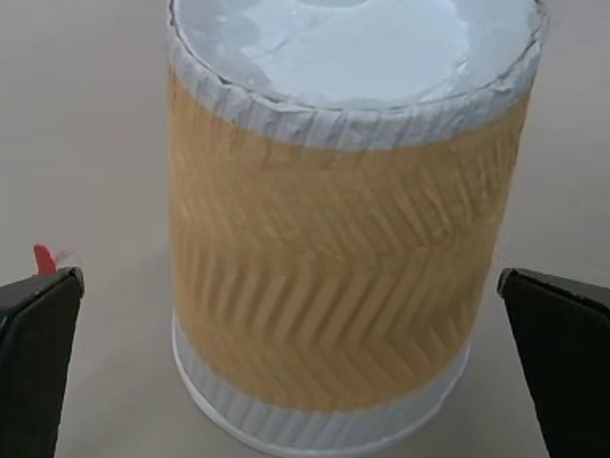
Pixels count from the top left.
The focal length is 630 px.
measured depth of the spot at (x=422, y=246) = 0.10 metres
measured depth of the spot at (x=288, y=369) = 0.12 metres
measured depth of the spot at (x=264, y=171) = 0.09 metres
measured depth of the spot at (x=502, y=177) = 0.11 metres
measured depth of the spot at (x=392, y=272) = 0.10 metres
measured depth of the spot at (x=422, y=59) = 0.09 metres
